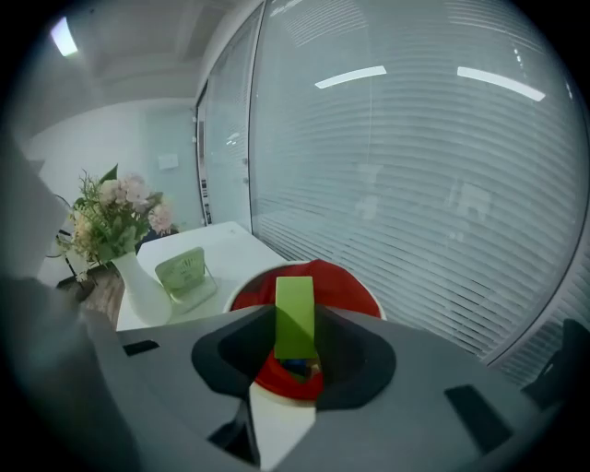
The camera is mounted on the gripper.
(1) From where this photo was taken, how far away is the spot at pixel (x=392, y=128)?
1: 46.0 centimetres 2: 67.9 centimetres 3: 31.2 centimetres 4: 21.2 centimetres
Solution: 4
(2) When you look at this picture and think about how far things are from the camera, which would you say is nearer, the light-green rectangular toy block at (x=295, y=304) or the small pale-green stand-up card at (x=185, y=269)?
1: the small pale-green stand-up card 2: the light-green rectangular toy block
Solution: 2
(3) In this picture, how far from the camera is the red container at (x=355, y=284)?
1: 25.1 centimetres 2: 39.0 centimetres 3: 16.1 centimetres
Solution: 3
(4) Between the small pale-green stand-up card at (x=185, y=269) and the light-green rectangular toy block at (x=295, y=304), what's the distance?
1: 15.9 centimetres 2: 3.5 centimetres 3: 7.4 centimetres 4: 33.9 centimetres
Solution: 4
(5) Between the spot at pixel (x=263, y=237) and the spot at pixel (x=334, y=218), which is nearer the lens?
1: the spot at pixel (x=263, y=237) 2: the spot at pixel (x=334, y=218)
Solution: 2
